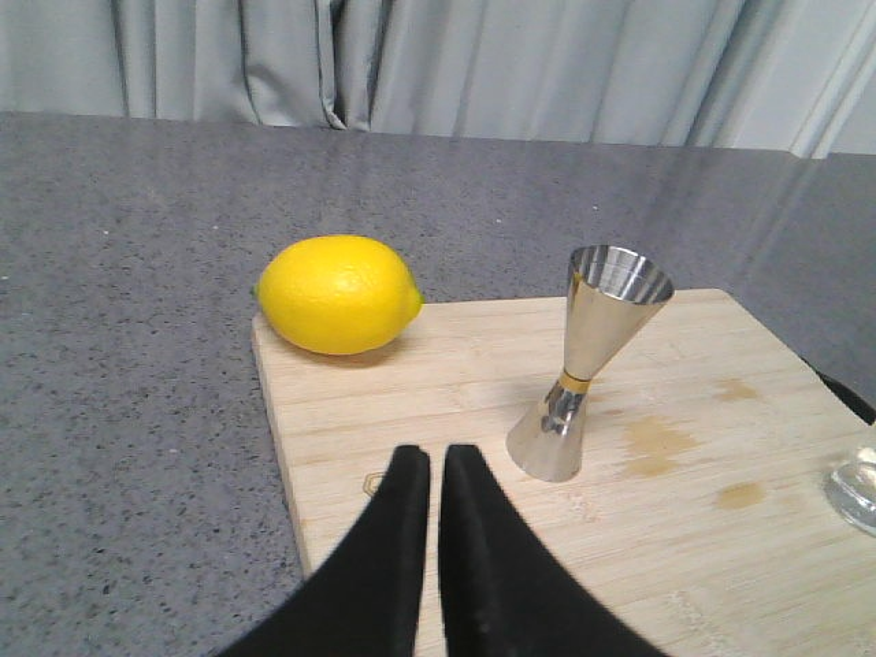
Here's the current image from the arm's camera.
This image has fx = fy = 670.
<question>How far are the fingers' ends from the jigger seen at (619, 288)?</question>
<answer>21.4 centimetres</answer>
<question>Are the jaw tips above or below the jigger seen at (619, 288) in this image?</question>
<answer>below</answer>
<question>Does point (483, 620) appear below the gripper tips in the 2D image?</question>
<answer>yes</answer>
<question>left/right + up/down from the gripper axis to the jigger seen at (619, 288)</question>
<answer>right by 8.6 centimetres; down by 3.1 centimetres</answer>
